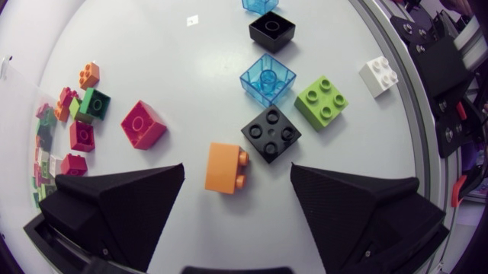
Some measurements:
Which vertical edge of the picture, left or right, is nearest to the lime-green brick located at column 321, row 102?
Right.
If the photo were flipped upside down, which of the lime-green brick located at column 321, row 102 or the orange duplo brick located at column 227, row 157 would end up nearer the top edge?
The orange duplo brick.
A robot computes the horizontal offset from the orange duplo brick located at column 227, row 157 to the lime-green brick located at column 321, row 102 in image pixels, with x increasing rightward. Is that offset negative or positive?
Positive.
